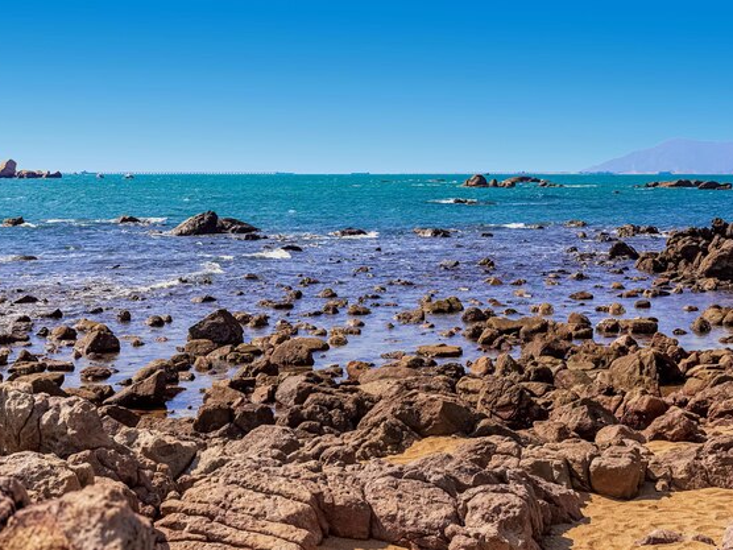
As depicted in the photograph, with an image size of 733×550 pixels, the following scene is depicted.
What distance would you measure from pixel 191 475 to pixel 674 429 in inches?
422

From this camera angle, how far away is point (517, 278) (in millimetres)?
47645

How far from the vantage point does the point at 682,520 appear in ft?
41.8

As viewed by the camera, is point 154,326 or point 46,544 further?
point 154,326

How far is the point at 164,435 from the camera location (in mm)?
13392

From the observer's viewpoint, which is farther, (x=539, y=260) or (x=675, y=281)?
(x=539, y=260)

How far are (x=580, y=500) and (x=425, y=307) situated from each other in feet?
76.9

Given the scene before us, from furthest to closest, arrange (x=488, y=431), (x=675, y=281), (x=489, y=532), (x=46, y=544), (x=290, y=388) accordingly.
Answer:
(x=675, y=281), (x=290, y=388), (x=488, y=431), (x=489, y=532), (x=46, y=544)

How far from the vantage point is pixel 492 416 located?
19.7m

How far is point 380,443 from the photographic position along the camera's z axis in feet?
55.0

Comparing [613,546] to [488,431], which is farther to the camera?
[488,431]

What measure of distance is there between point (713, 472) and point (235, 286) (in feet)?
109

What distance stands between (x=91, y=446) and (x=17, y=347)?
20.1m

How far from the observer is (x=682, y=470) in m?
14.6

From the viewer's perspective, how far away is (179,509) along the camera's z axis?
10.4 metres

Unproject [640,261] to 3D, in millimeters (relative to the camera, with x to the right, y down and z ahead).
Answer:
(17579, -846, 53348)

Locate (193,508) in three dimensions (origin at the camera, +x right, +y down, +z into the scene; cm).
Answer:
(-219, 295, 1037)

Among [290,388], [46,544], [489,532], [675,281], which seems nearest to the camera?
[46,544]

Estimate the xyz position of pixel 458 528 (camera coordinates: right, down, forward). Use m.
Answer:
(1.20, 3.32, 10.82)

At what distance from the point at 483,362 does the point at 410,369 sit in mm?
3069

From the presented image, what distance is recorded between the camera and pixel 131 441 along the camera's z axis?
13242mm

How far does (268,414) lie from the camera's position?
19.1m

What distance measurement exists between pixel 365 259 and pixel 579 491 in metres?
43.9
